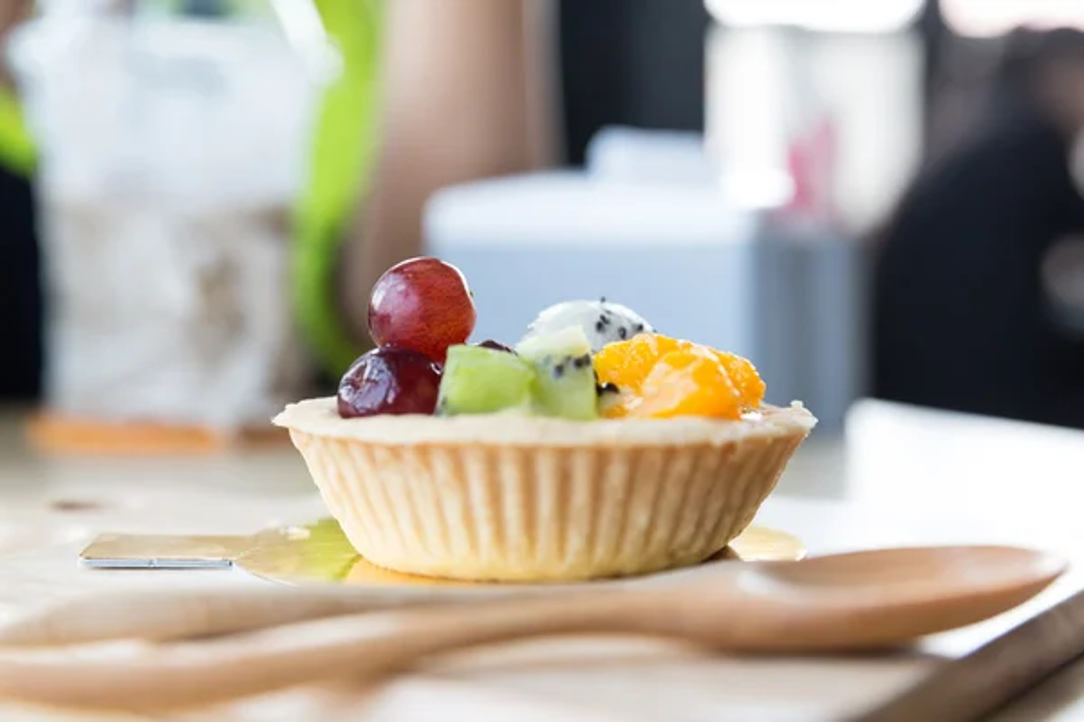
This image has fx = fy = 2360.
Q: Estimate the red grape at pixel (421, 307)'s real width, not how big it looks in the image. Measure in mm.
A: 20 mm
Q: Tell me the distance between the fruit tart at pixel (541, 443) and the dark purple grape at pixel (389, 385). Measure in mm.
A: 34 mm
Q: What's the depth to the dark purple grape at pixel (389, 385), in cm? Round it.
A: 43 cm
